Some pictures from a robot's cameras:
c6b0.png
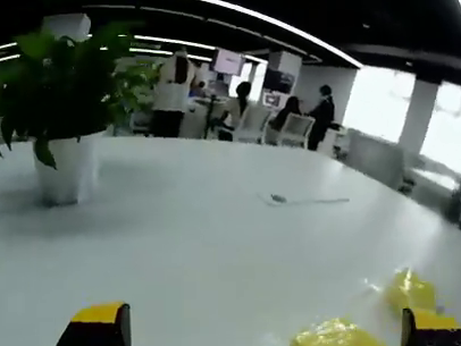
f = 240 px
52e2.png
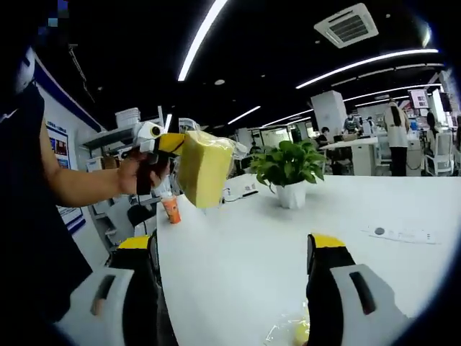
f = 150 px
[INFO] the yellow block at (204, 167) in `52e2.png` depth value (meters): 0.163
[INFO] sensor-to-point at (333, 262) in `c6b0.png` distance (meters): 0.350
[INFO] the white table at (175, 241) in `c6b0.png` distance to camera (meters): 0.348
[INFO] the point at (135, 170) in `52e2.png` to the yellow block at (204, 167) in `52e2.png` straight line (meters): 0.204
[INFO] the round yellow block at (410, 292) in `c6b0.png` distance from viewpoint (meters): 0.228
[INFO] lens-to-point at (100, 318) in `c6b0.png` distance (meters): 0.076
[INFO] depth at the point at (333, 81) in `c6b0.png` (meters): 5.429
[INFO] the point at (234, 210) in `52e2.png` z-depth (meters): 0.851
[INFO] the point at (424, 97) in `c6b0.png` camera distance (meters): 3.579
